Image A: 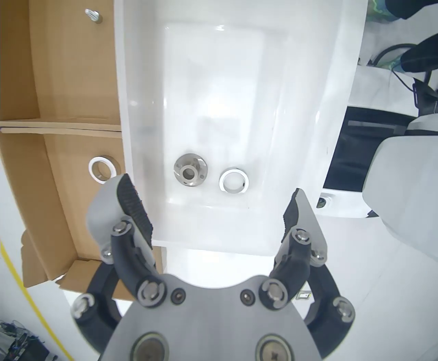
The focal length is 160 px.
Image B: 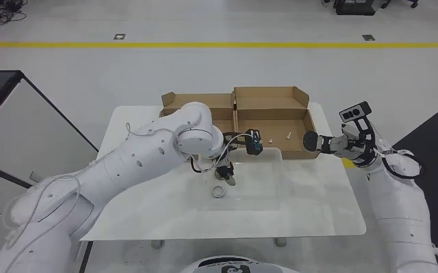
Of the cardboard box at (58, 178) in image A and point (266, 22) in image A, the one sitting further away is the cardboard box at (58, 178) in image A.
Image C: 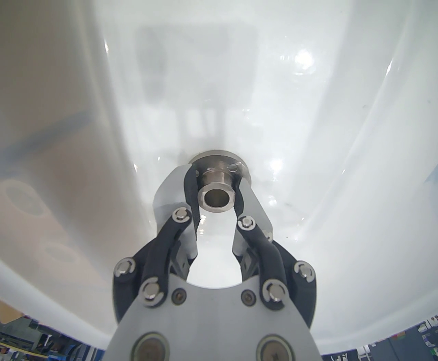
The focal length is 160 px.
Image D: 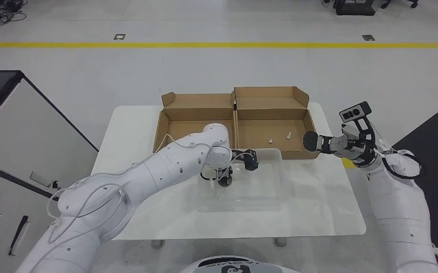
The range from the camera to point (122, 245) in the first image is 7.3 centimetres.
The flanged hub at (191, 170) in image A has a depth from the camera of 26.0 centimetres.
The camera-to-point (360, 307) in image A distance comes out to 139.6 centimetres.
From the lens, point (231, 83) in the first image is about 22.9 centimetres away.
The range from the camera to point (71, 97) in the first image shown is 24.1 centimetres.
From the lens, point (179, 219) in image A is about 28.0 centimetres away.
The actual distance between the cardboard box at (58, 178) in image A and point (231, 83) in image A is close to 34.9 centimetres.
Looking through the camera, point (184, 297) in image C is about 5.9 centimetres away.
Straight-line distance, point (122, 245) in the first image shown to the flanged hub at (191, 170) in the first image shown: 19.3 centimetres.
